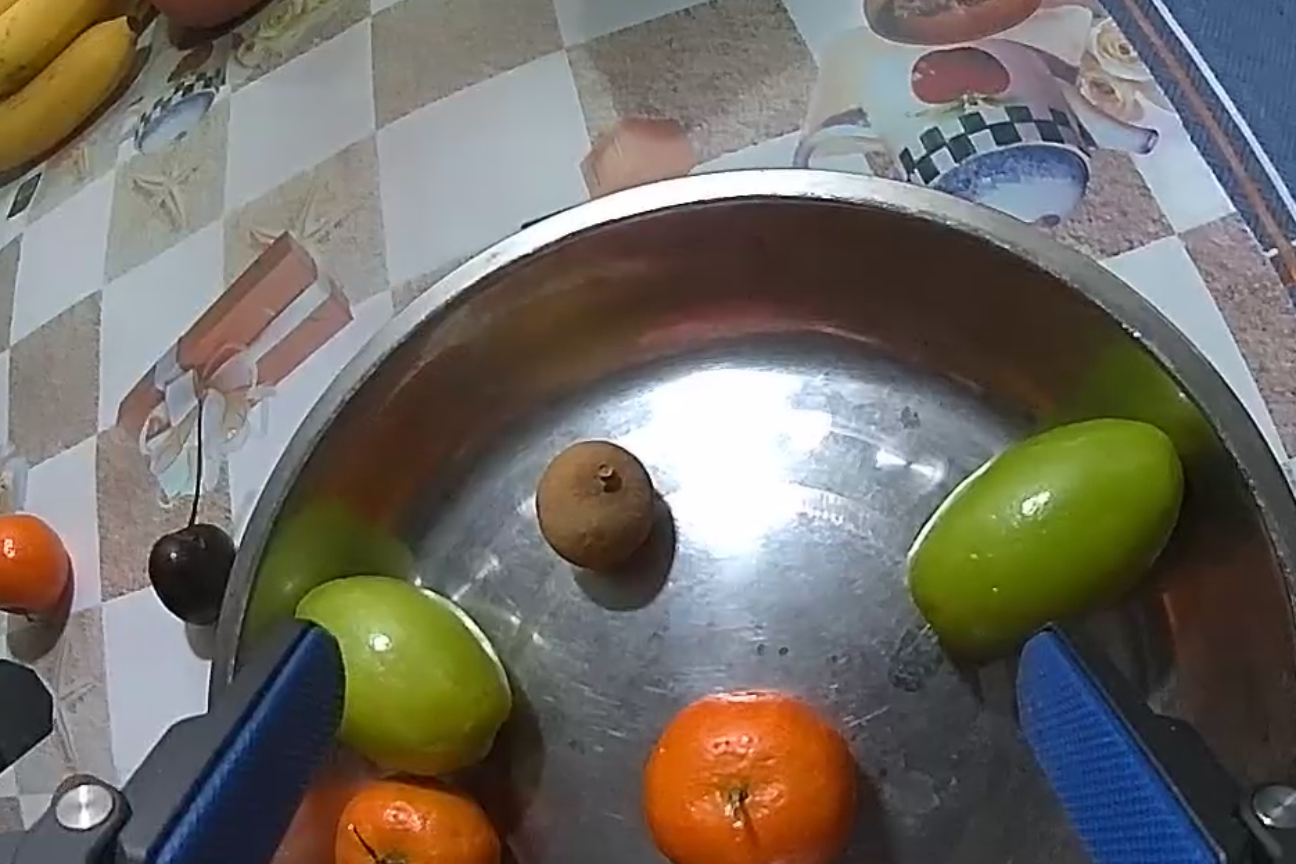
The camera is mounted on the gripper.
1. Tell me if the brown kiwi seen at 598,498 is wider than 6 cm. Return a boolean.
false
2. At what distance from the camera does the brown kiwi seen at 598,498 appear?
17.4 cm
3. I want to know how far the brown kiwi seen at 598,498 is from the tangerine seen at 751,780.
6.6 cm
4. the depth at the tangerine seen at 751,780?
13.6 cm
